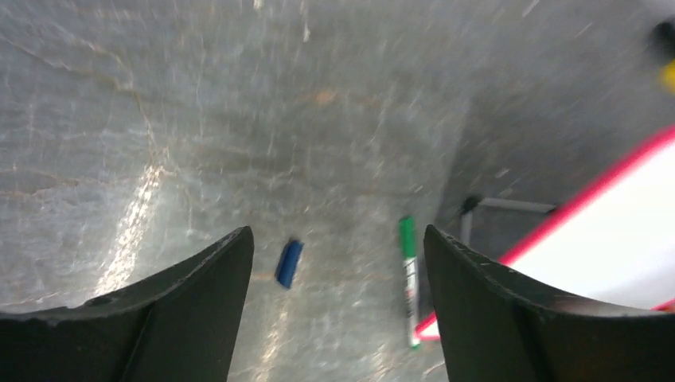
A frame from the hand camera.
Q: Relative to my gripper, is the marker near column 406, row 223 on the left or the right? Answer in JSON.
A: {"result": "right"}
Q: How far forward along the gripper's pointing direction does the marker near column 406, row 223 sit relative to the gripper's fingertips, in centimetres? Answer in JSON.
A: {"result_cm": 12}
